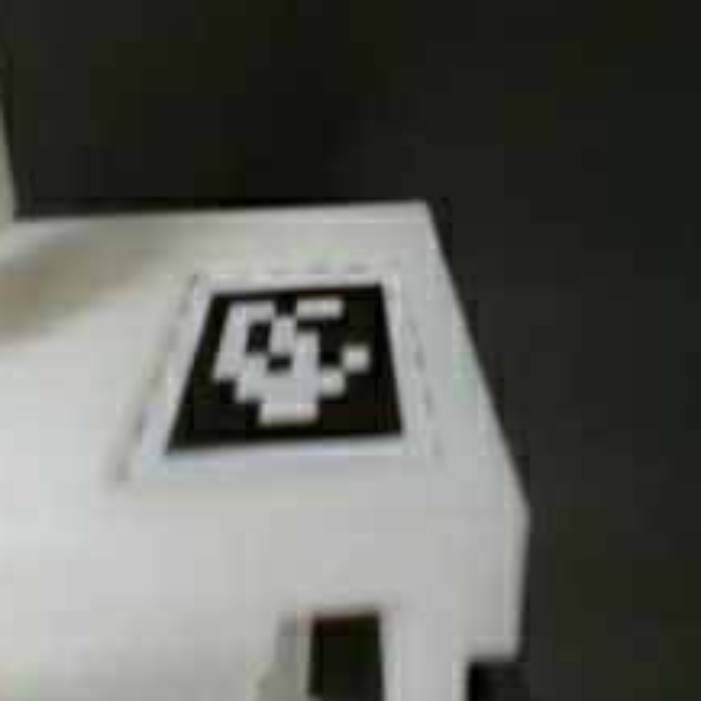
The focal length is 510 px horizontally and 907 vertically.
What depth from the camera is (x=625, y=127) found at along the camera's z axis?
12.3 centimetres

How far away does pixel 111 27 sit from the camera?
11.2cm

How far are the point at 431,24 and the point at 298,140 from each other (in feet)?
0.110

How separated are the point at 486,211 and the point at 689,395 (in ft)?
0.223

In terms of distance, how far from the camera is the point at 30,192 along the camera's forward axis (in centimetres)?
12.0

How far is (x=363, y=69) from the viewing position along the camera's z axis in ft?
0.382

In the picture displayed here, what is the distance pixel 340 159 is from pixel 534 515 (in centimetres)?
8.1

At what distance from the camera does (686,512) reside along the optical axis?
0.151 meters

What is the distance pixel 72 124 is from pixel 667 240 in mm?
145

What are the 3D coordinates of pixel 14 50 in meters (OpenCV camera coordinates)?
(-0.074, -0.037, 0.112)

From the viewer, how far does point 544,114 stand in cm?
12.1

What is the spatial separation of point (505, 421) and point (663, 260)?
0.046 meters

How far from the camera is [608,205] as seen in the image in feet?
0.418

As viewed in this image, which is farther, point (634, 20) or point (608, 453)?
point (608, 453)

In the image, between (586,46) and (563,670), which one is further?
(563,670)

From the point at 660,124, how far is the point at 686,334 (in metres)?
0.035

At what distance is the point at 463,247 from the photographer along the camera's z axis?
12.8 centimetres

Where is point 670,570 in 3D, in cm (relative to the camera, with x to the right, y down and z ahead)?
(9.8, 3.8, 15.6)

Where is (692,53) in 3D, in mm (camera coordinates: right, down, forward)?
(81, -39, 120)

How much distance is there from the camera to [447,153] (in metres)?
0.122

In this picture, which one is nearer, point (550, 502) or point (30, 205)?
point (30, 205)
